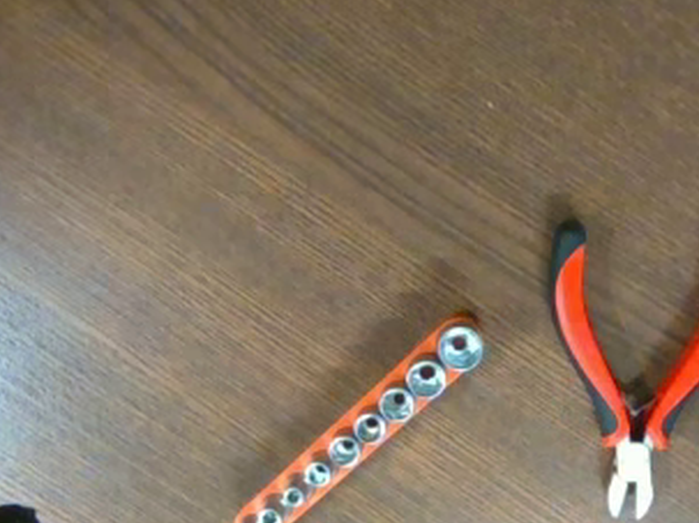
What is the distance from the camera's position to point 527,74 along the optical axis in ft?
0.885

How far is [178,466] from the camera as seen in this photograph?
11.72 inches

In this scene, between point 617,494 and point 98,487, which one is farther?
point 98,487

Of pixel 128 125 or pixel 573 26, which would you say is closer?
pixel 573 26

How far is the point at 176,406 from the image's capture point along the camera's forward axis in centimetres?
29.6

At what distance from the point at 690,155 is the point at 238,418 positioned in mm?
196

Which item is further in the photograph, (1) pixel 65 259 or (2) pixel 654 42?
(1) pixel 65 259

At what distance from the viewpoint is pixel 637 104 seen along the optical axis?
26.5 cm

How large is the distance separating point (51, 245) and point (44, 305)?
24 millimetres

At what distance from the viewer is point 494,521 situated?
28.2 cm

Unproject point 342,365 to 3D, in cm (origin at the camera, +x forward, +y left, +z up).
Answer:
(28.6, 0.2, -4.0)

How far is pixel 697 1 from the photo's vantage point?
260 millimetres

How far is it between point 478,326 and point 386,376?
39mm

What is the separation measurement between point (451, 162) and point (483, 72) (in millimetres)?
35

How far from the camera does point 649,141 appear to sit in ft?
0.870

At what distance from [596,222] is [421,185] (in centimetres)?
6.6

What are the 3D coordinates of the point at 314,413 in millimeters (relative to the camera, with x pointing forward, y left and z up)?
(289, 13, -59)

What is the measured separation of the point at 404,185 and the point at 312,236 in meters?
0.039

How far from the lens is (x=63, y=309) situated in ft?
0.982

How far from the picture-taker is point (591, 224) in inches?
10.62

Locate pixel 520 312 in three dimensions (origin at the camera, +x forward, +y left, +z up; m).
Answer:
(0.276, -0.064, -0.019)
